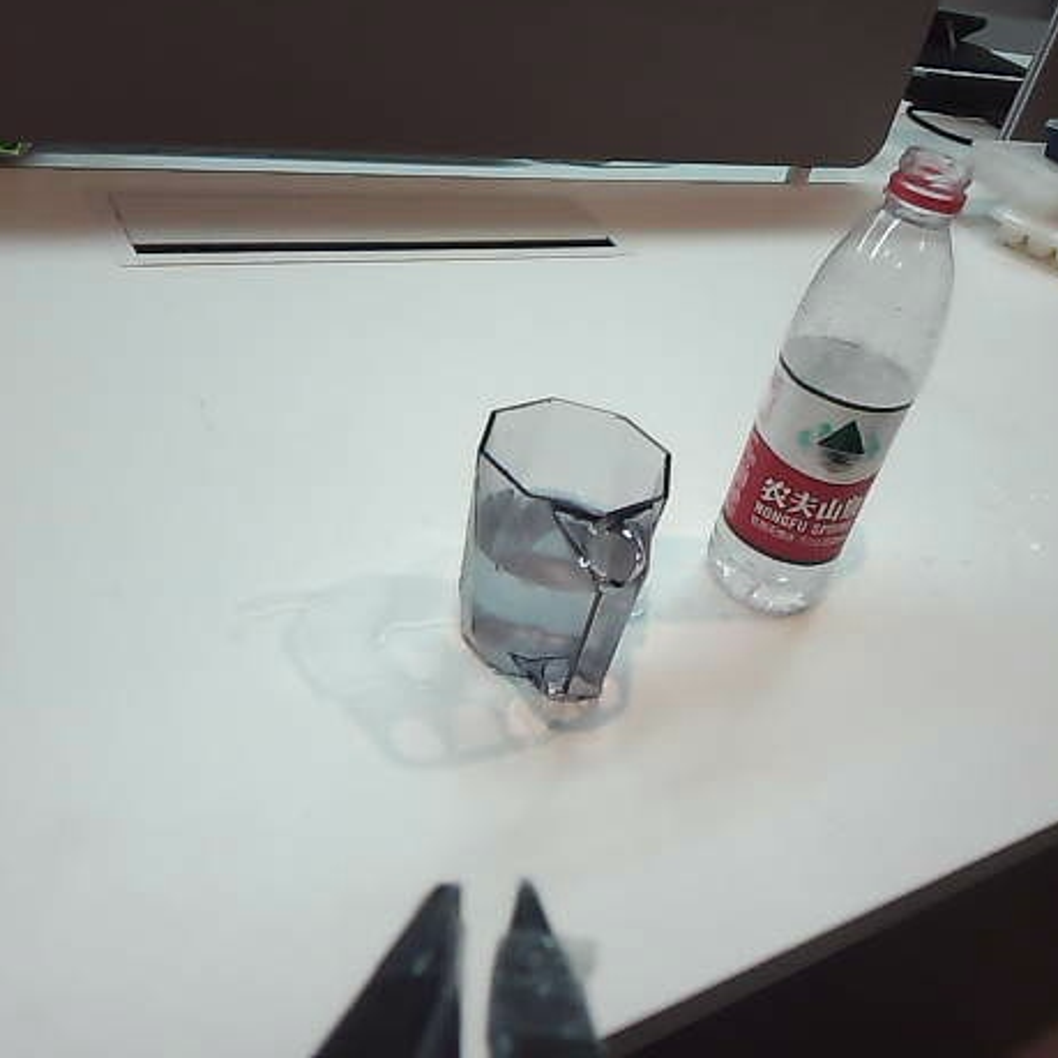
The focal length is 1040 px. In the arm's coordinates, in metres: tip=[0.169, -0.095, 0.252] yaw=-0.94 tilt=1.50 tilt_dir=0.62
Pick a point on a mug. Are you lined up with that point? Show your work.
Mug: at (556, 549)
Going straight down, the gripper lands: below the image
Offset right in the image ~ 0.023 m
Offset up in the image ~ 0.271 m
Image right, in the arm's axes = (cos(yaw), sin(yaw)) = (cos(-0.94), sin(-0.94)) = (0.590, -0.808)
Image up, in the arm's axes = (-sin(yaw), cos(yaw)) = (0.808, 0.590)
Move = offset right * image right + offset up * image up = 0.023 * (0.590, -0.808) + 0.271 * (0.808, 0.590) = (0.233, 0.141) m
Goal = tip + move = (0.169, -0.095) + (0.233, 0.141) = (0.402, 0.046) m
Length of the move = sqrt(0.233**2 + 0.141**2) = 0.272 m
Lined up (within 0.02 m)? 0.272 >= 0.02, so no
